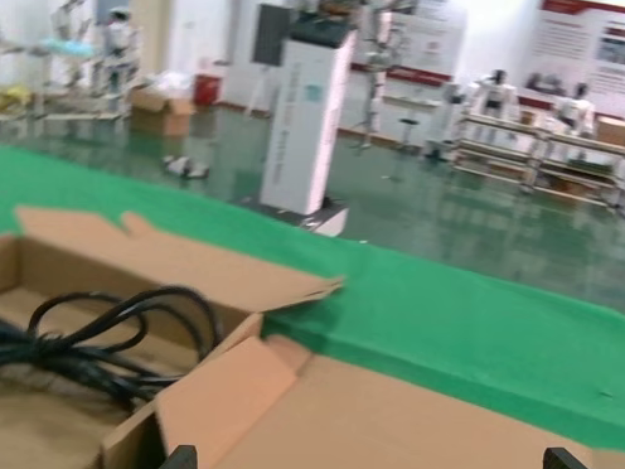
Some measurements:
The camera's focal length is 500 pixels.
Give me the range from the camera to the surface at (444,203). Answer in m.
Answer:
4.638 m
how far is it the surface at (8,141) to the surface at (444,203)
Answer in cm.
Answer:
372.1 cm
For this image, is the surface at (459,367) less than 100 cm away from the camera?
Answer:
yes
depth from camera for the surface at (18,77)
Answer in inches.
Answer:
175.7 in
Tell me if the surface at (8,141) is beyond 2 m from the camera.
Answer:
yes
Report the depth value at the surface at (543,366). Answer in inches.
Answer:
19.5 in
